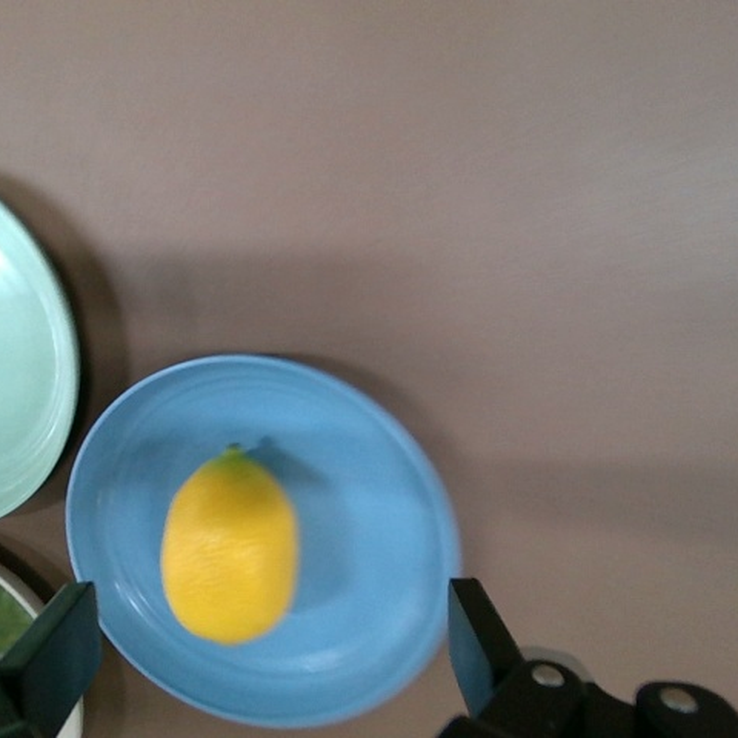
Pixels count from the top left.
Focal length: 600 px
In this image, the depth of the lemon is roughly 257 mm.
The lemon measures 62 mm across.
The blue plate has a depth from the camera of 286 mm.
